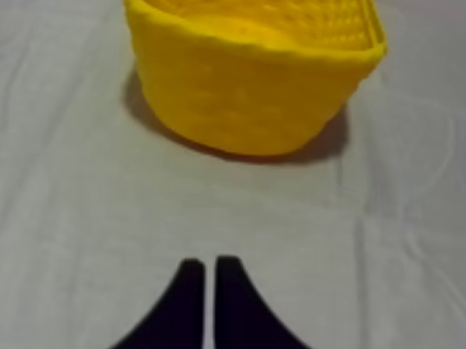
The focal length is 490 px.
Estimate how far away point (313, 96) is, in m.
0.314
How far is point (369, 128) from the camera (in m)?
0.420
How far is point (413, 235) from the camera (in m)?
0.350
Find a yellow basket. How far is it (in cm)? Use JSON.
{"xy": [222, 37], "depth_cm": 27.7}
